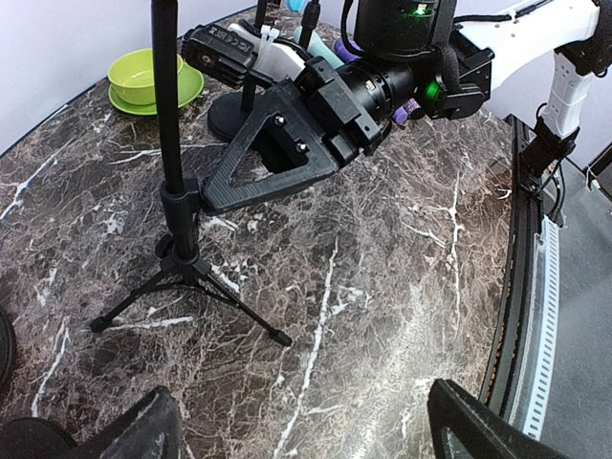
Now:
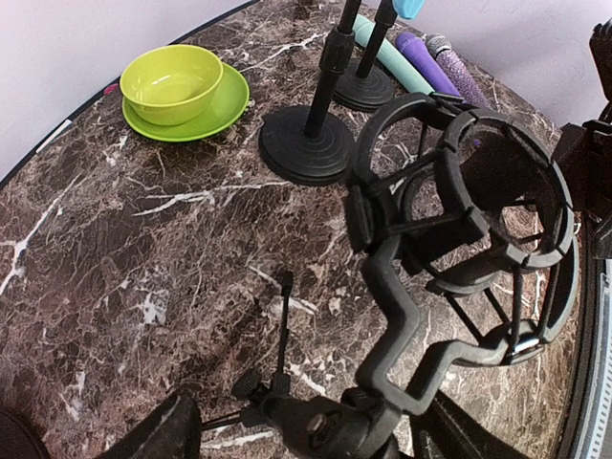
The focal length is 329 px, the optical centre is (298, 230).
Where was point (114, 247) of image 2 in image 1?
[92, 184]
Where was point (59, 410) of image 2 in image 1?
[31, 298]
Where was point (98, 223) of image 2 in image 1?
[83, 169]
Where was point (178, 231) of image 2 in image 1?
[140, 174]
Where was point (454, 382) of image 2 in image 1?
[361, 298]
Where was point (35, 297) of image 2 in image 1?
[28, 219]
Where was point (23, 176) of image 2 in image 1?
[29, 140]
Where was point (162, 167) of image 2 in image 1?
[134, 134]
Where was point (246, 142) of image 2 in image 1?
[198, 117]
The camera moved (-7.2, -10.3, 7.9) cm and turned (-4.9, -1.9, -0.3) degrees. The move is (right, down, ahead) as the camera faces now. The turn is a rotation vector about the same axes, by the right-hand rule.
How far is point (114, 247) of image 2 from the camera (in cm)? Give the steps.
Match in image 1: (92, 184)
Lens distortion: too large to triangulate
Estimated depth ≈ 26.9 cm
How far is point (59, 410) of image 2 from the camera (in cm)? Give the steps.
Match in image 1: (31, 298)
Lens distortion: too large to triangulate
Estimated depth ≈ 19.5 cm
